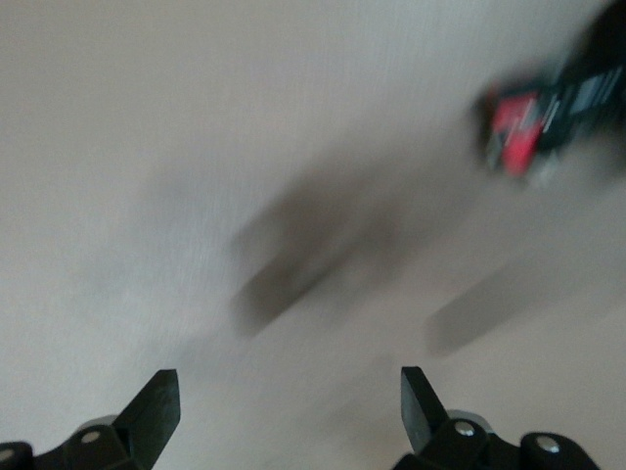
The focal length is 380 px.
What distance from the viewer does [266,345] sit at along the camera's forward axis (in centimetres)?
17.6

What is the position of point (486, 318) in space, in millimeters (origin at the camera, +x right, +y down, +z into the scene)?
(71, 34, 156)

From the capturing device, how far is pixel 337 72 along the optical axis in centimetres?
13.3

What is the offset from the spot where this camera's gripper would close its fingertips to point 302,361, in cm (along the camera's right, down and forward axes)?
(0.5, -0.1, 1.3)

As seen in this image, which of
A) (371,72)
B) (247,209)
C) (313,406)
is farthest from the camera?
(313,406)

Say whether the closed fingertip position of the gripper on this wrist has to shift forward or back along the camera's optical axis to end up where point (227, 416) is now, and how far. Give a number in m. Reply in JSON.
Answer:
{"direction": "forward", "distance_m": 0.031}

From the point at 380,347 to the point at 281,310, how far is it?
0.047 metres

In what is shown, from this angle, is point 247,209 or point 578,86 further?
point 247,209

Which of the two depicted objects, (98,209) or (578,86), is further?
(98,209)

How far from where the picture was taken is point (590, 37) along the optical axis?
117 mm

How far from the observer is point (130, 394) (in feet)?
0.656

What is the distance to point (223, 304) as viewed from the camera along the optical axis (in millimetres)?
172

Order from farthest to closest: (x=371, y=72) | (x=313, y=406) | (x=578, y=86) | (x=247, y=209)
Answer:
(x=313, y=406) → (x=247, y=209) → (x=371, y=72) → (x=578, y=86)

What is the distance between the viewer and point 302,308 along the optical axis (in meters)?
0.167

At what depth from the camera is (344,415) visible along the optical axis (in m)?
0.183

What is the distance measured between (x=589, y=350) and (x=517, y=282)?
0.043 metres

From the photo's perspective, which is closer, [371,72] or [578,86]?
[578,86]

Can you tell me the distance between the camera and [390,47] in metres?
0.128

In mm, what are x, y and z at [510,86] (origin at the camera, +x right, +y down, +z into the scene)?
(60, -46, 115)

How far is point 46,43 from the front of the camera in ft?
0.476

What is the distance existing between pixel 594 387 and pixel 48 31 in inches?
10.33

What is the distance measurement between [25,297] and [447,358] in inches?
8.12

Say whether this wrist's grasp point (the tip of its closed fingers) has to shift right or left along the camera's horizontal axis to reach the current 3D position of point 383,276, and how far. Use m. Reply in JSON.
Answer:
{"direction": "right", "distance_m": 0.039}

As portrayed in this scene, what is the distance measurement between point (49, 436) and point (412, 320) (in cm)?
22.3

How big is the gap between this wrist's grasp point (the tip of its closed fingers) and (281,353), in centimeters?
1.5

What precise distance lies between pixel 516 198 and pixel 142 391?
0.490ft

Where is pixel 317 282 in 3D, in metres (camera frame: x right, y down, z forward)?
(0.001, 0.020, 0.162)
